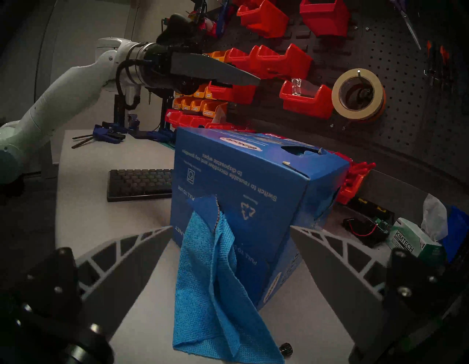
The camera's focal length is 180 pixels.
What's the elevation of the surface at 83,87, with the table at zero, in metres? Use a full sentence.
Relative to the table, the height of the surface at 83,87 is 0.218 m.

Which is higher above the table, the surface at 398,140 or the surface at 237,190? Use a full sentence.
The one that's higher is the surface at 398,140.

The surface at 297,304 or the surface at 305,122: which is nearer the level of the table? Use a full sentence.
The one that's lower is the surface at 297,304.

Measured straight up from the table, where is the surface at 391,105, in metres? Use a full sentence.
Measured up from the table, the surface at 391,105 is at 0.330 m.

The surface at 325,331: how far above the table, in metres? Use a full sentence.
Measured up from the table, the surface at 325,331 is at 0.000 m.

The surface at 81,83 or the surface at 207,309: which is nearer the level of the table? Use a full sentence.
The one that's lower is the surface at 207,309.

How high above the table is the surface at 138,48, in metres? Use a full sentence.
Measured up from the table, the surface at 138,48 is at 0.288 m.

